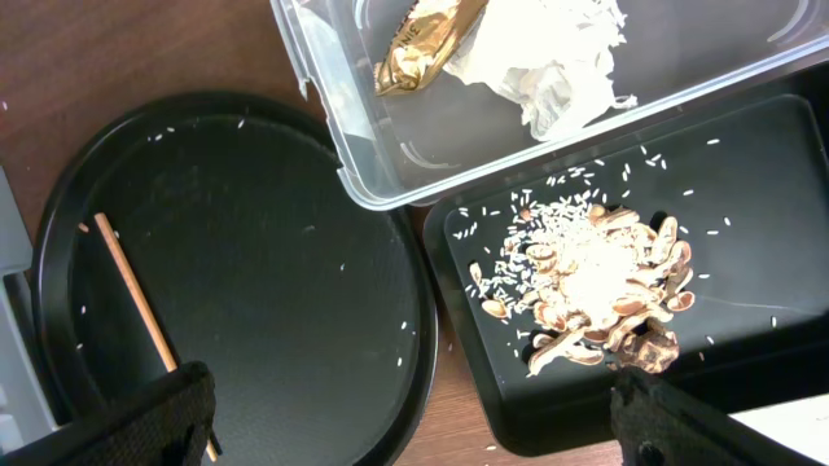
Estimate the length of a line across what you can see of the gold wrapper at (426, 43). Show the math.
Physical size: about 3.8 cm
Edges: (401, 25), (448, 58)
Size in the image = sqrt((448 - 401)^2 + (58 - 25)^2) = 57 px
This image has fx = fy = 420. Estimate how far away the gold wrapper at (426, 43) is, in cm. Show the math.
Distance from the camera = focal length * physical size / size in the image = 420 * 3.8 / 57 = 28.0 cm
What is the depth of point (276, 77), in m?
0.34
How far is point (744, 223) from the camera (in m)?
0.28
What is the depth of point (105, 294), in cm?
37.9
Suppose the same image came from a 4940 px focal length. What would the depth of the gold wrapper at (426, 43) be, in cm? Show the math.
Distance from the camera = focal length * physical size / size in the image = 4940 * 3.8 / 57 = 329.3 cm
